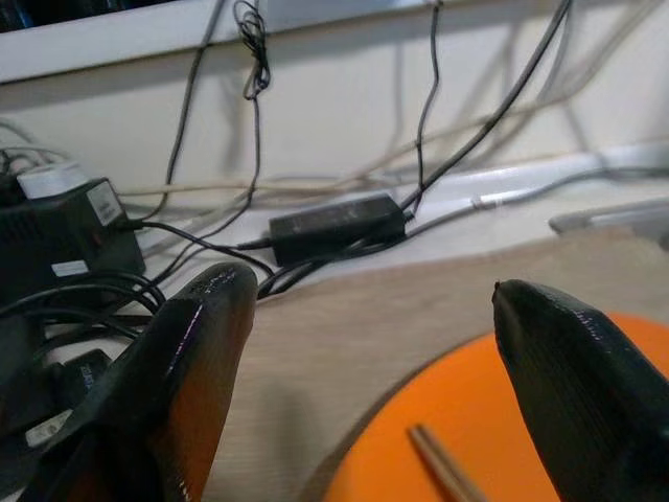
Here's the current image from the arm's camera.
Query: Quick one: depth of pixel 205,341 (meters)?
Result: It's about 0.071 meters away.
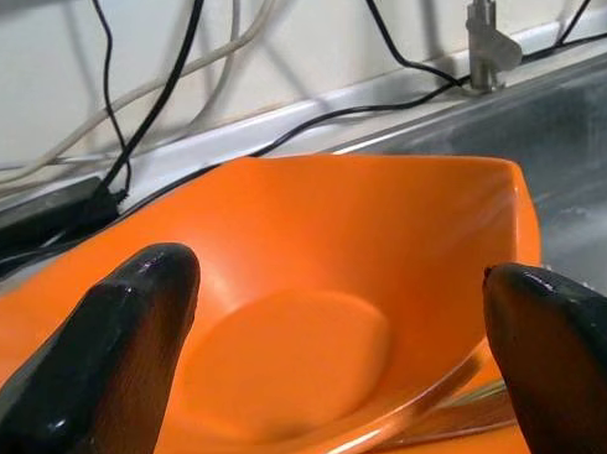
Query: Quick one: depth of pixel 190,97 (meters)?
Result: It's about 0.477 meters away.
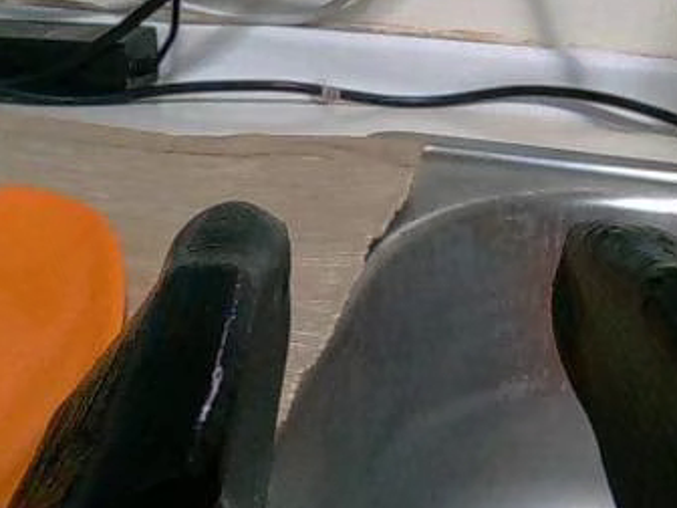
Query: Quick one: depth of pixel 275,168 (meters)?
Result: It's about 0.321 meters away.
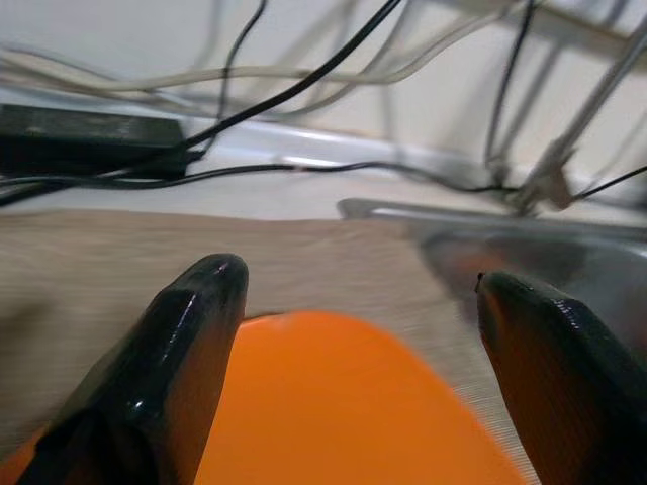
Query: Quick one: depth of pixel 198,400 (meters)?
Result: It's about 0.070 meters away.
